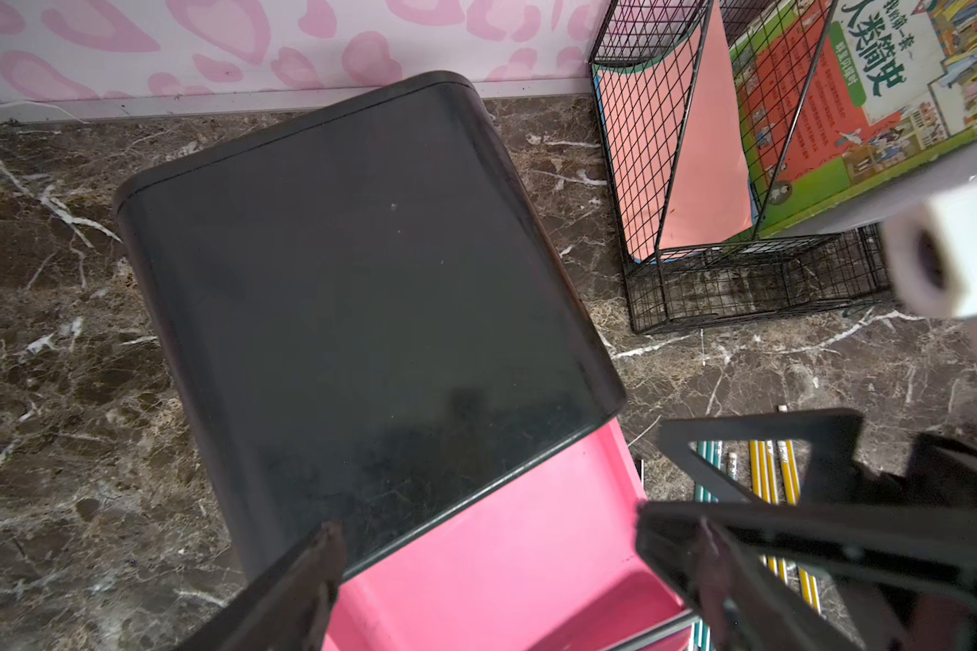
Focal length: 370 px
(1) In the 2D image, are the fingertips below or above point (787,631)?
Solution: above
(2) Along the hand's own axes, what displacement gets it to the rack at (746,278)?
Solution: right: 10.1 inches, down: 2.0 inches, forward: 13.0 inches
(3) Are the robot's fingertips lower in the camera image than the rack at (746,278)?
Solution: yes
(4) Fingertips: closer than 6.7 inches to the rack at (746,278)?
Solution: no
